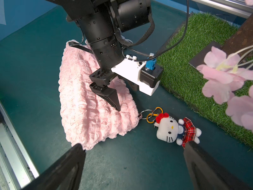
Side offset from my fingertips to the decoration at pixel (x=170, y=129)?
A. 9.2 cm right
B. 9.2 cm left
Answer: A.
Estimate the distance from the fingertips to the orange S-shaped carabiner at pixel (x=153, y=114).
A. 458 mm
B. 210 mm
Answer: B.
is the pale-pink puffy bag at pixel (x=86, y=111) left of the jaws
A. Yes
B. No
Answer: A.
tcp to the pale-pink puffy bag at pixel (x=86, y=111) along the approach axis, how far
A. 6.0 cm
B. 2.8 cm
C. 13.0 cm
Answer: C.
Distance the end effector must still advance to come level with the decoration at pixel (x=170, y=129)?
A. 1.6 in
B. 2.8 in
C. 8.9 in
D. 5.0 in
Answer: D.
